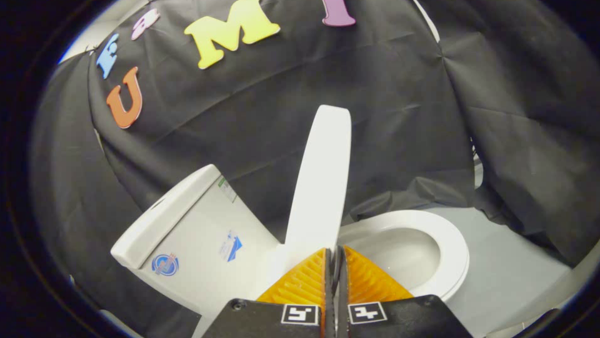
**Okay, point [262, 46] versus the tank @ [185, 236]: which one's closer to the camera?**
The tank @ [185, 236].

